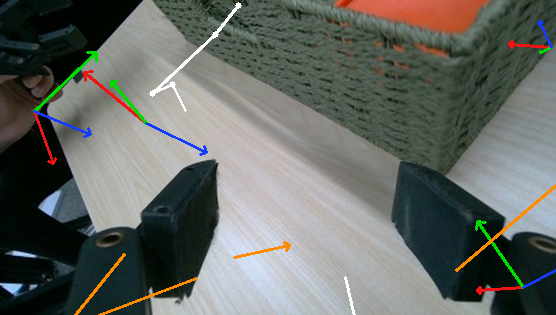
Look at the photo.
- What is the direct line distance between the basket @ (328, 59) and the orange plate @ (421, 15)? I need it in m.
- roughly 0.126 metres
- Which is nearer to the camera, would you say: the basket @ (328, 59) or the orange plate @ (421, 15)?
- the basket
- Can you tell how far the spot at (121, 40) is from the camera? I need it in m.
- roughly 0.524 metres
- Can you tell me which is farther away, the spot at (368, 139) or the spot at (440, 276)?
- the spot at (368, 139)
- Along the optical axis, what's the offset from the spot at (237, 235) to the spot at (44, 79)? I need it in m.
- roughly 0.159 metres
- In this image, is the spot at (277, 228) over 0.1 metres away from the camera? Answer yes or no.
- yes
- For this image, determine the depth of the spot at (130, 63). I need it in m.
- roughly 0.467 metres
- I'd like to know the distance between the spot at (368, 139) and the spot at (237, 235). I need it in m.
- roughly 0.133 metres
